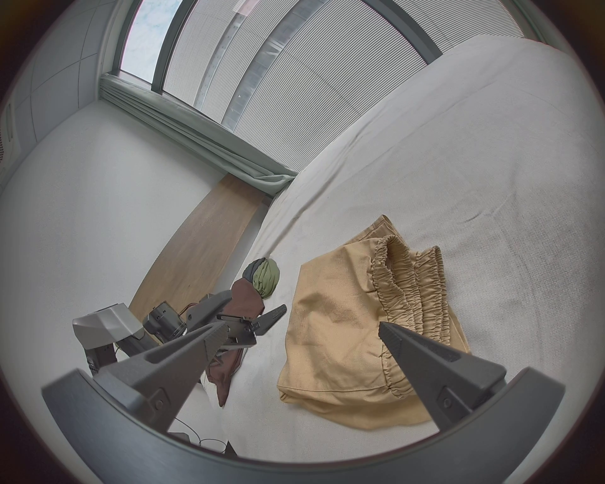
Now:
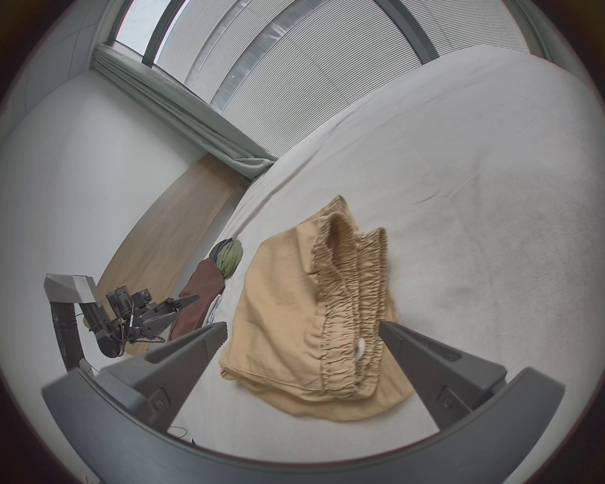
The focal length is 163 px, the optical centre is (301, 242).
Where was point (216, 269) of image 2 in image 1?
[253, 289]
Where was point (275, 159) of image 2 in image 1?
[295, 174]
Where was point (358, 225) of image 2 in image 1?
[409, 244]
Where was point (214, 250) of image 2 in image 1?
[248, 270]
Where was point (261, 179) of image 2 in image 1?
[284, 195]
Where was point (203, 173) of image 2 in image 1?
[226, 193]
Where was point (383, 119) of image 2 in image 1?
[408, 129]
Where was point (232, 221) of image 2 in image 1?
[260, 239]
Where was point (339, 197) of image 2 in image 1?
[384, 216]
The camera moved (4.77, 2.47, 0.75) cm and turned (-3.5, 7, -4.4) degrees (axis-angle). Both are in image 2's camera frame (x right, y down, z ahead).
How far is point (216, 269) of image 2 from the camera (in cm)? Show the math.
Same point in image 1: (253, 289)
Lens distortion: too large to triangulate
Depth ≈ 50.8 cm
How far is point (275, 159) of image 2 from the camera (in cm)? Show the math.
Same point in image 1: (295, 174)
Lens distortion: too large to triangulate
Depth ≈ 118.9 cm
